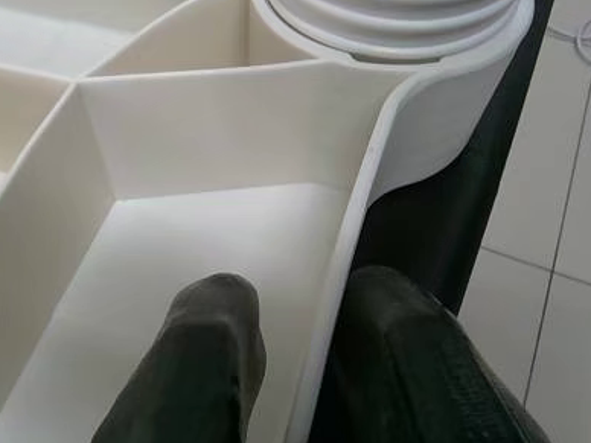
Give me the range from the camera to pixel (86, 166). 149 millimeters
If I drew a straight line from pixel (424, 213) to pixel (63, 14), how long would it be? 135 millimeters
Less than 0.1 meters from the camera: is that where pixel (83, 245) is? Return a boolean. false
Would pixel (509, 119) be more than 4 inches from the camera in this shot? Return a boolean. true
